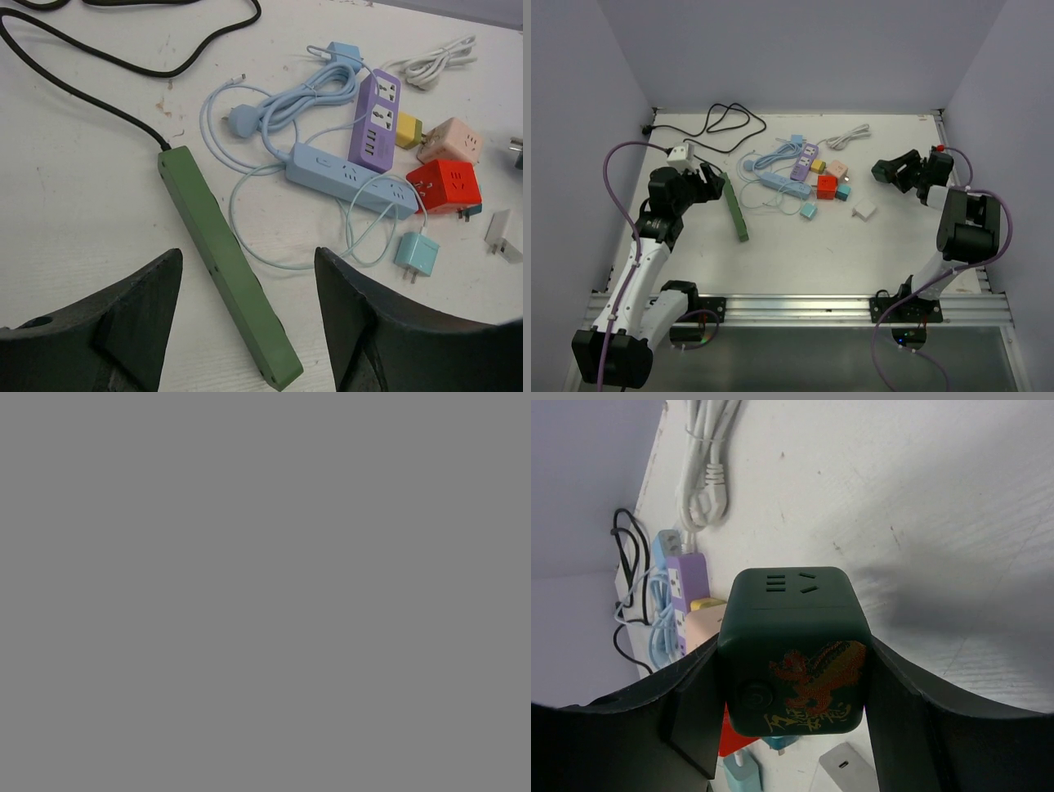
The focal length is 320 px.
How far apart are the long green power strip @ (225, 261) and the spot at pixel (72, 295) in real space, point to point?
about 14.2 centimetres

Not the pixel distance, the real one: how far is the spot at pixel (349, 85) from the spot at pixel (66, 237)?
about 38.9 centimetres

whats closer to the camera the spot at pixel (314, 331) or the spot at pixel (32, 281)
the spot at pixel (32, 281)

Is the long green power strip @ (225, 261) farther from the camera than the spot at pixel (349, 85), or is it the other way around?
the spot at pixel (349, 85)

